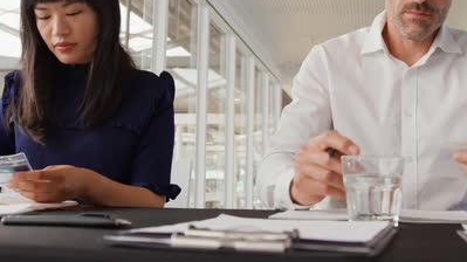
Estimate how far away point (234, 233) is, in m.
0.549
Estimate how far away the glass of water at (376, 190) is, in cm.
83.2
